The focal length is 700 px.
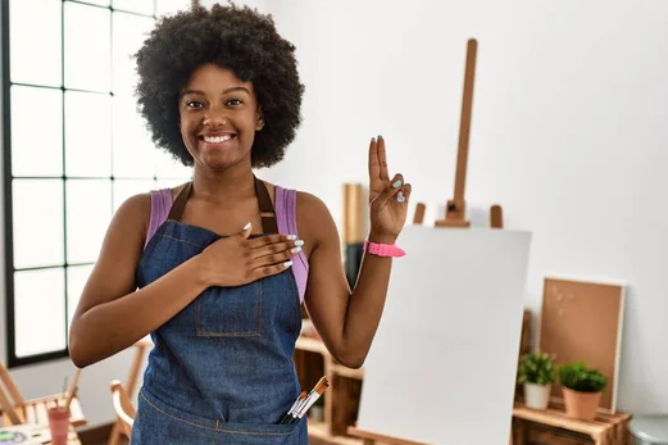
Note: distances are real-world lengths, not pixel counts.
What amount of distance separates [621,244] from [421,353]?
119 cm

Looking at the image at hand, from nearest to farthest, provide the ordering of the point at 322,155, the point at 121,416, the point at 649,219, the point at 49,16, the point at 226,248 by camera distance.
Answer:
the point at 226,248 < the point at 121,416 < the point at 649,219 < the point at 49,16 < the point at 322,155

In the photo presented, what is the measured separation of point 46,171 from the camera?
361cm

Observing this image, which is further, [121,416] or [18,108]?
[18,108]

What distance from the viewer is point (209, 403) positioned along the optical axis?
1126mm

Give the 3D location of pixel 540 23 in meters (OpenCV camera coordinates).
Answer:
(0.97, -0.93, 3.32)

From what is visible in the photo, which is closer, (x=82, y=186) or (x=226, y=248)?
(x=226, y=248)

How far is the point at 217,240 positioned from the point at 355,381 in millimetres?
2822

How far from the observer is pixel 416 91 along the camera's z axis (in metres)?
3.80

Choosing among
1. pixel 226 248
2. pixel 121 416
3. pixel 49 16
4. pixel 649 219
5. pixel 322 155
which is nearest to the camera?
pixel 226 248

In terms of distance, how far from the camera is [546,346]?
10.9 feet

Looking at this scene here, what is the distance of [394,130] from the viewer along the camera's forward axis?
3.90 metres

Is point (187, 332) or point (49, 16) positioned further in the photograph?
point (49, 16)

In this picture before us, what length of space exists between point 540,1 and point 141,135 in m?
2.29

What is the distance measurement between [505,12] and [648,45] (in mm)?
704

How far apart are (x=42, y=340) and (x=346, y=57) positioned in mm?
2325

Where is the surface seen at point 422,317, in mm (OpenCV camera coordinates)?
(321, 345, 2550)

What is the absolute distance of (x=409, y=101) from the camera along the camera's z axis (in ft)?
12.5

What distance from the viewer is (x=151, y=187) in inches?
162

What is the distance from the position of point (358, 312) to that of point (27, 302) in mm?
2895

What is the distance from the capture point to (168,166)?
4.25 metres

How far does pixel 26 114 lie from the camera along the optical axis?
3.52m

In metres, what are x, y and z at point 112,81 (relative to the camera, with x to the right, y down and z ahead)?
(-1.25, -0.79, 3.91)
